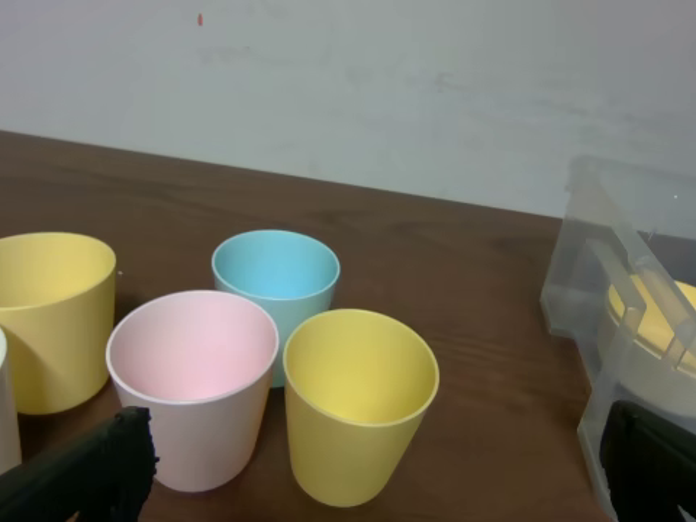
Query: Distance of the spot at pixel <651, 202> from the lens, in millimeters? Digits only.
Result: 376
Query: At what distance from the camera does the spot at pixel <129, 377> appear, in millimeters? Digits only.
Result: 221
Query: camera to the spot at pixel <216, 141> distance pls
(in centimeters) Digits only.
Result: 59.2
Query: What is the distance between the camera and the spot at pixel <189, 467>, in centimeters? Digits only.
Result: 22.6
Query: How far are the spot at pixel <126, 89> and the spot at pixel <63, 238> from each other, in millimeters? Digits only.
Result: 347
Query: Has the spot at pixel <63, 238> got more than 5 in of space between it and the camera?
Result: yes
